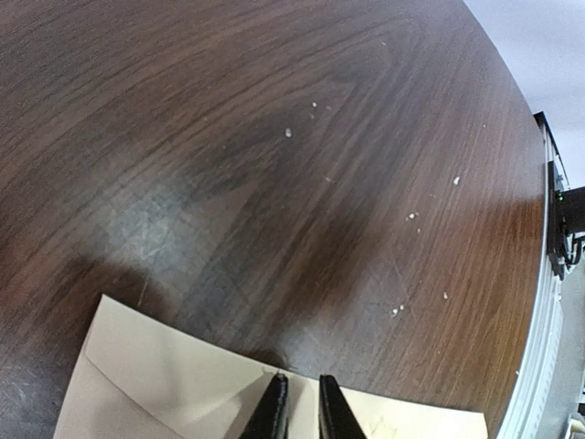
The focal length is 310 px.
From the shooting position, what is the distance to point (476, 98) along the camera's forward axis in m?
0.24

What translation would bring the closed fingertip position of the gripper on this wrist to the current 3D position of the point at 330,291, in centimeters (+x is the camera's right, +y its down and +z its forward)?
(1.0, -2.9, 2.2)

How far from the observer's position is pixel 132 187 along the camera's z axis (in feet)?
0.28

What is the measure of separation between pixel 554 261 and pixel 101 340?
1.423ft

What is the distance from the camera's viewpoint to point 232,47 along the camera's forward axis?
111 millimetres

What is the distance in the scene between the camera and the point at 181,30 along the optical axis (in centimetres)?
9.9

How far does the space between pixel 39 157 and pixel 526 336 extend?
354mm

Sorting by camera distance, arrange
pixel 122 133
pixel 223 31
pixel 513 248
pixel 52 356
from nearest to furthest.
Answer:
pixel 52 356, pixel 122 133, pixel 223 31, pixel 513 248

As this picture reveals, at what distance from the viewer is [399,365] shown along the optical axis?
12.9 cm

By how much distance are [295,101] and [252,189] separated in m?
0.05

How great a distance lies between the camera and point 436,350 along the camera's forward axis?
14.4 cm

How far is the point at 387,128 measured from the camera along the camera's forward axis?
151 mm

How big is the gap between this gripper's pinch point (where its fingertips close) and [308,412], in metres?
0.02

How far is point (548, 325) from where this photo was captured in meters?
0.27

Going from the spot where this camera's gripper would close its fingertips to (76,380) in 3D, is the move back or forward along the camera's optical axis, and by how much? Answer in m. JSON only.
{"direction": "back", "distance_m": 0.029}

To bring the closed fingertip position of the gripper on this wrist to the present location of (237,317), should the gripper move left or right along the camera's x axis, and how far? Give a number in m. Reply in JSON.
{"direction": "left", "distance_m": 0.021}

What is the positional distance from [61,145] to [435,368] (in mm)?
190

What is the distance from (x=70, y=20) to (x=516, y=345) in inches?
13.95

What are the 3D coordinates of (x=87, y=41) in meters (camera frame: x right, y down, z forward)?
(-0.077, -0.068, 0.079)

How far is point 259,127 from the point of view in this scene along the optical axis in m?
0.11

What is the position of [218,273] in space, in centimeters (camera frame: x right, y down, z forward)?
(-2.6, 1.4, 9.4)

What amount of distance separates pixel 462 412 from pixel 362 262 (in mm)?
130

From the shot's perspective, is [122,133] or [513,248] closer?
[122,133]

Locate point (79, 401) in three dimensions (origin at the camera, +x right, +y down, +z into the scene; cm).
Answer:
(-6.3, 4.9, 6.3)

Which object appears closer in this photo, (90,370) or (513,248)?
(90,370)

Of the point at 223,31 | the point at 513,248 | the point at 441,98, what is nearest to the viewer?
the point at 223,31

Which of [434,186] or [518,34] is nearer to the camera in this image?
[434,186]
